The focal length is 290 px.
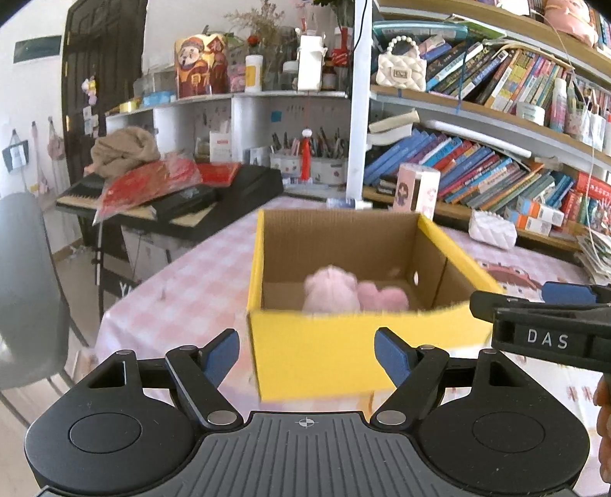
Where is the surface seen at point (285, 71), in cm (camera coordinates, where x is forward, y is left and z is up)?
(76.3, 6.0, 54.2)

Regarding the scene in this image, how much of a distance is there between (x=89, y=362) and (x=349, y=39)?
1493 millimetres

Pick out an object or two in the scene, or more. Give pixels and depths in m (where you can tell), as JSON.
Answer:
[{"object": "yellow cardboard box", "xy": [345, 349], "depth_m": 0.230}, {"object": "keyboard", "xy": [183, 202], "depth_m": 0.619}, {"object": "grey chair", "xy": [25, 291]}]

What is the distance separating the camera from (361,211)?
0.40 metres

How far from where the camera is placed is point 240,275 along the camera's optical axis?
17.50 inches

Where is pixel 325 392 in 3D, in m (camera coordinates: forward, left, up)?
(0.259, -0.019, -0.142)

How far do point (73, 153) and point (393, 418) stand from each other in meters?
2.57

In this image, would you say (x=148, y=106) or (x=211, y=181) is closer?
(x=211, y=181)

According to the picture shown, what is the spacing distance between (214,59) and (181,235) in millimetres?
633

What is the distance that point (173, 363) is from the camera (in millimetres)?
81

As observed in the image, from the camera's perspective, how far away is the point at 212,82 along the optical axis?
2.703 feet

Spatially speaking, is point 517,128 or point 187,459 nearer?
point 187,459

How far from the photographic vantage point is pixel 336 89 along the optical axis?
28.58 inches

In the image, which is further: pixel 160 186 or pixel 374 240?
pixel 160 186

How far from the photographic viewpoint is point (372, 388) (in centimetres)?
26.3

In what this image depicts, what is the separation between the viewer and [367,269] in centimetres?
44.7

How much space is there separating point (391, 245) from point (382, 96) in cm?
52.4

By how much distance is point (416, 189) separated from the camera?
19.07 inches
